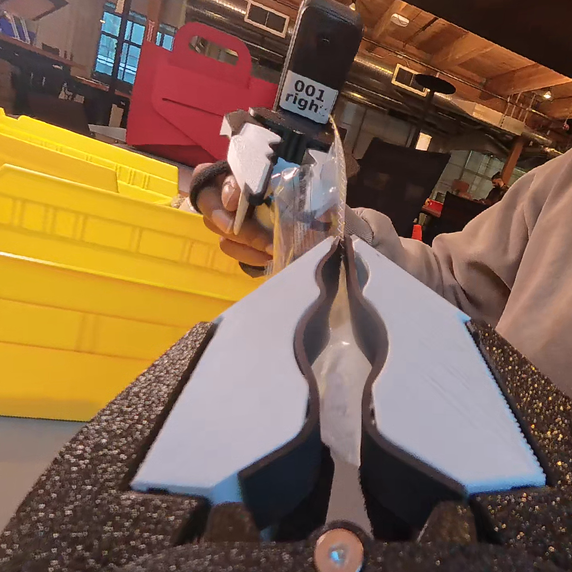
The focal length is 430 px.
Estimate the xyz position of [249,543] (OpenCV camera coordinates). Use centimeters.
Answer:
(-0.4, 3.4, 5.7)

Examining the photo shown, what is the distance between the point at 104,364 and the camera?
26.4 cm

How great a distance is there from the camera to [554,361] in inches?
11.09

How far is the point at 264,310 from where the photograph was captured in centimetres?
10.2

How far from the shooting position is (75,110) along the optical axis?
3.845 feet

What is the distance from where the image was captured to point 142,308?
0.256 m

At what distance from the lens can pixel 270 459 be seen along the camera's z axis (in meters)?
0.068

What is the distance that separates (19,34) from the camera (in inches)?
122.95

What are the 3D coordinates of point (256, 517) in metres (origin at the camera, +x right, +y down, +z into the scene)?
(-0.004, 0.038, 0.071)

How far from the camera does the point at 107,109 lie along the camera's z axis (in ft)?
13.503

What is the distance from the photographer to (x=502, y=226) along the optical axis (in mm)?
410
